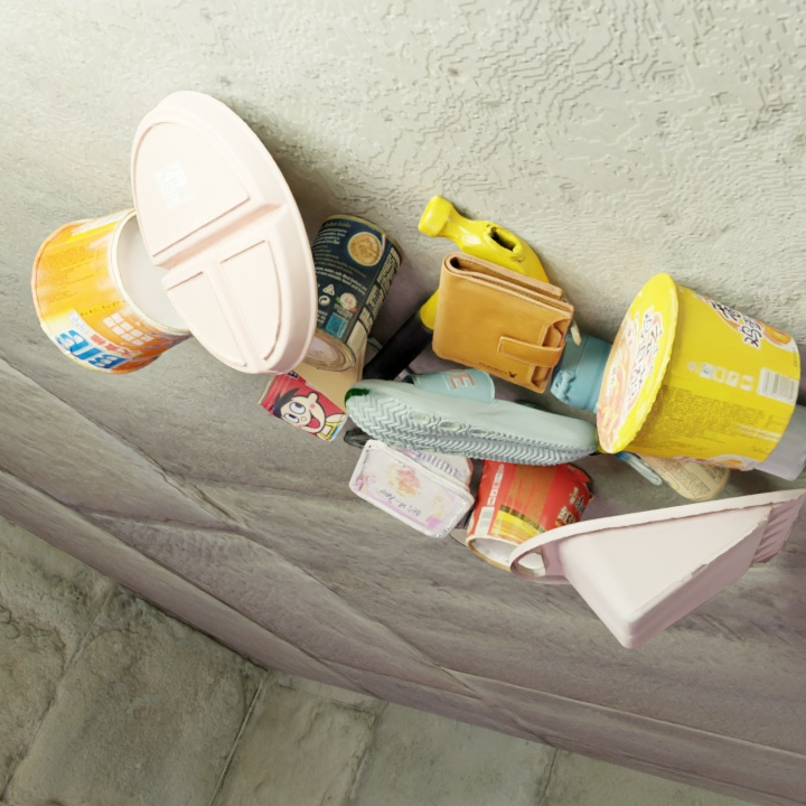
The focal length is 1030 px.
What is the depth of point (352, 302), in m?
0.815
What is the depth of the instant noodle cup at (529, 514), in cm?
116.9
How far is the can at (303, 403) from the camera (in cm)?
114.1
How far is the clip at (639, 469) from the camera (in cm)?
101.3
